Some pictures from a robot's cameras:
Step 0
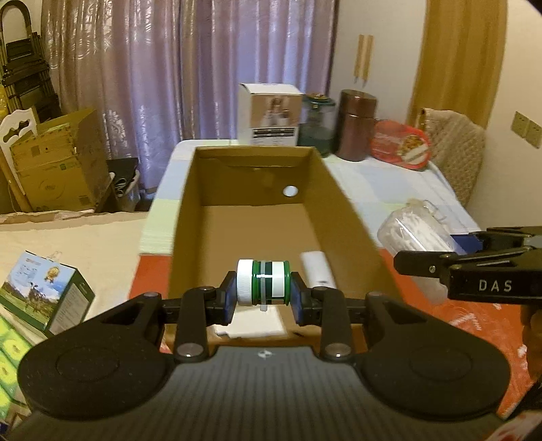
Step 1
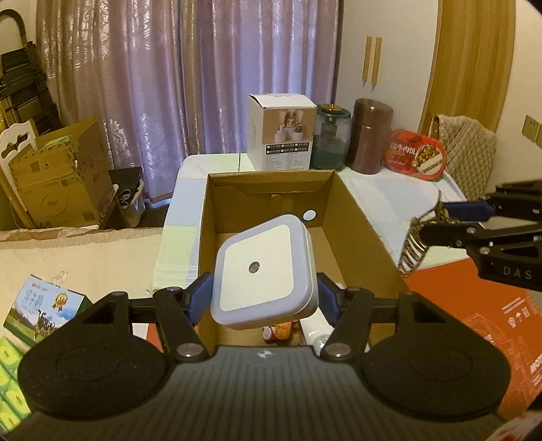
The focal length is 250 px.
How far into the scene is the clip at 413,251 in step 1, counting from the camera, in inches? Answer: ~7.3 inches
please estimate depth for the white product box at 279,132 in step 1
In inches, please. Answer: ~21.5 inches
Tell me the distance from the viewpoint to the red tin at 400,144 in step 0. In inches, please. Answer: ~26.4 inches
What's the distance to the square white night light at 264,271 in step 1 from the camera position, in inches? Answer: ~5.1 inches
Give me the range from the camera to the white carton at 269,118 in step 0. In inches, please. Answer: ~22.8 inches
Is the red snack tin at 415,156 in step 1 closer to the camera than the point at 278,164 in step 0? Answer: nope
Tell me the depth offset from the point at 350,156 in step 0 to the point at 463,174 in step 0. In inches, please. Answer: ~4.9 inches
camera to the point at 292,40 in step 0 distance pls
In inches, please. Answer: ~46.3 inches
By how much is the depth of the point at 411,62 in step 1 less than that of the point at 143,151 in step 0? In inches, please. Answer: 34.3 inches
